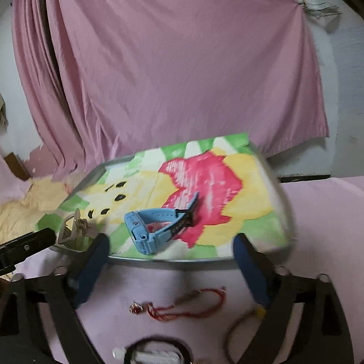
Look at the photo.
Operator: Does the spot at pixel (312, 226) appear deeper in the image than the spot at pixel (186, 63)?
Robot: Nope
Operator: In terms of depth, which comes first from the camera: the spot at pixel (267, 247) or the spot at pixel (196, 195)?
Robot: The spot at pixel (267, 247)
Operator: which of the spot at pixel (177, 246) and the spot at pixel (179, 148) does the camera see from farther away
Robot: The spot at pixel (179, 148)
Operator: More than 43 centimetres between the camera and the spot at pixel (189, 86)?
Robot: Yep
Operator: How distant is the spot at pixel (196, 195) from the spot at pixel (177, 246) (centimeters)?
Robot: 7.3 centimetres
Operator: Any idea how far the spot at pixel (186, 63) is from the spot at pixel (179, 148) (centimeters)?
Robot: 68.1 centimetres
